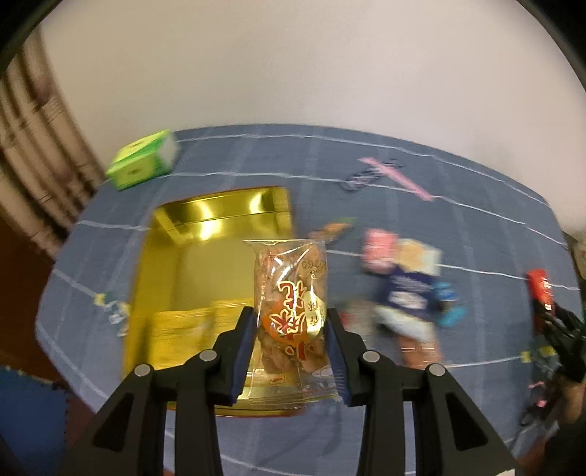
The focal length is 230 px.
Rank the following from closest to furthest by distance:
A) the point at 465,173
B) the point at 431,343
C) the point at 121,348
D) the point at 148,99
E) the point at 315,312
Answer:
1. the point at 315,312
2. the point at 431,343
3. the point at 121,348
4. the point at 465,173
5. the point at 148,99

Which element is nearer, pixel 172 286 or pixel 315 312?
pixel 315 312

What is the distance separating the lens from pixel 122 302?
238 millimetres

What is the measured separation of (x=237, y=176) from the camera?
34.0 cm

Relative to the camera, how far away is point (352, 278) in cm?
24.3

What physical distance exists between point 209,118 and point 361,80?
13.50 inches

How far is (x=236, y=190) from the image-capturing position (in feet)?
0.840

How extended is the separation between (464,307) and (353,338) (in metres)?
0.225

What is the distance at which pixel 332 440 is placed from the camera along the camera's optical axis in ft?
0.509

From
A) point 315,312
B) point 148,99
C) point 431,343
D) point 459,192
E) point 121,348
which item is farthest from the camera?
point 148,99

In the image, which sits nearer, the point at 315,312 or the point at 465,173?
the point at 315,312

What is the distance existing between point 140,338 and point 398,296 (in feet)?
0.880

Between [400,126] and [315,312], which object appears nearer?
[315,312]

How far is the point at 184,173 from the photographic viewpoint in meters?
0.362

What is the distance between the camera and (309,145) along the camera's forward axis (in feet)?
1.220

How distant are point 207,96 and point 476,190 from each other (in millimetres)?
588

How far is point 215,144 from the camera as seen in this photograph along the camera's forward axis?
400 mm

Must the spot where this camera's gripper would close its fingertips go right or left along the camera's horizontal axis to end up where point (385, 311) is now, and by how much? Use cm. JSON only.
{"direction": "right", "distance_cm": 8.7}

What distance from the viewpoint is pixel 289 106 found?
1.276ft

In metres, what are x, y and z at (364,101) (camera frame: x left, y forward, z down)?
(-0.145, 0.344, -0.290)

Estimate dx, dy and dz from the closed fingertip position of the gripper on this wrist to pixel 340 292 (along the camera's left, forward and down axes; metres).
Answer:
(-0.056, 0.105, 0.008)

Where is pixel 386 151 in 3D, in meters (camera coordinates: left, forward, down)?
(-0.181, 0.357, -0.187)

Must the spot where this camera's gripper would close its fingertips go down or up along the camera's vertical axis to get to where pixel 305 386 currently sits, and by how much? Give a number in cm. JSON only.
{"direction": "down", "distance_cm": 3.4}

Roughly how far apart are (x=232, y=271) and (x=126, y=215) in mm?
253

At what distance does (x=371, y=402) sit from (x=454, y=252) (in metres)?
0.283

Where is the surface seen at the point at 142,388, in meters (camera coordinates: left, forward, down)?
(0.049, 0.053, 0.045)

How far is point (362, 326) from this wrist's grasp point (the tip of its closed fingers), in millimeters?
95
